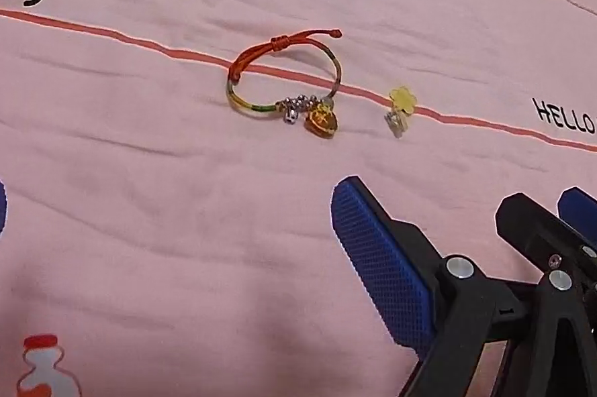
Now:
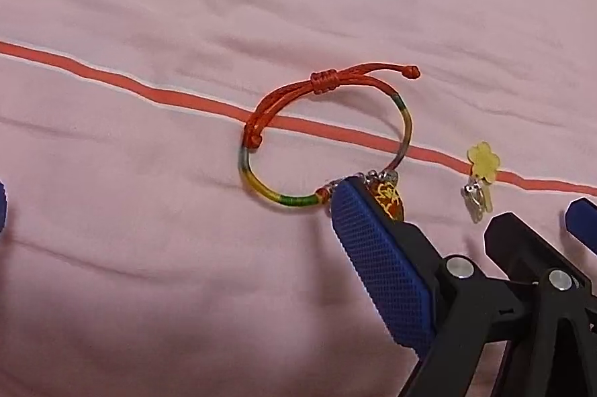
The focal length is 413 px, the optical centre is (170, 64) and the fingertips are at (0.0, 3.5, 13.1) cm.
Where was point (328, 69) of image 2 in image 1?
[282, 35]
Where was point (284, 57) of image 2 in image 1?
[255, 31]
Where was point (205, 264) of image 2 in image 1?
[208, 146]
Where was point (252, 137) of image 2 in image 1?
[234, 76]
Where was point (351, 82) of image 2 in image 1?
[297, 42]
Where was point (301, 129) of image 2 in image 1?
[265, 72]
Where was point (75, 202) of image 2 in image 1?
[125, 113]
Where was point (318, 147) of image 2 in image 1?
[276, 82]
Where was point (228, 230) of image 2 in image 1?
[221, 127]
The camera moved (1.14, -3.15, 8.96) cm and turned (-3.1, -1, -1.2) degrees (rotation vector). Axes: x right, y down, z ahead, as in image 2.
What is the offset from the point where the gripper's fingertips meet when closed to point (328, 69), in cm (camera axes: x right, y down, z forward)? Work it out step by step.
In image 1: (282, 35)
Lens distortion: small
Without the rotation = (282, 35) rotated by (3.1, 1, 1.2) degrees = (291, 15)
Disparity in y = 15 - 69 = -54 px
Pixels from centre = 15 - 64 = -49 px
Depth = (focal length * move down - pixels from centre * move ahead) / disparity = (413 * (-3.15) - (-49) * 8.96) / (-54) = (-1300.95 - (-439.04)) / (-54) = -861.91 / (-54) = 16.0 cm
Right of the camera: about 6.4 cm
Down from the camera: about 0.2 cm
From the fingertips = (right, down, depth) - fingertips = (6.4, 0.2, 16.0) - (0.0, 3.5, 13.1) = (6.4, -3.3, 2.9) cm
Between the fingers? no
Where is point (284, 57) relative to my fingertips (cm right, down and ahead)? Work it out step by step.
In image 1: (255, 31)
Lens distortion: small
Without the rotation = (255, 31) rotated by (3.1, 1, 1.2) degrees = (264, 10)
Disparity in y = 10 - 57 = -47 px
Pixels from centre = 10 - 64 = -54 px
Depth = (focal length * move down - pixels from centre * move ahead) / disparity = (413 * (-3.15) - (-54) * 8.96) / (-47) = (-1300.95 - (-483.84)) / (-47) = -817.11 / (-47) = 17.4 cm
Right of the camera: about 5.0 cm
Down from the camera: about -0.3 cm
From the fingertips = (right, down, depth) - fingertips = (5.0, -0.3, 17.4) - (0.0, 3.5, 13.1) = (5.0, -3.8, 4.3) cm
Between the fingers? no
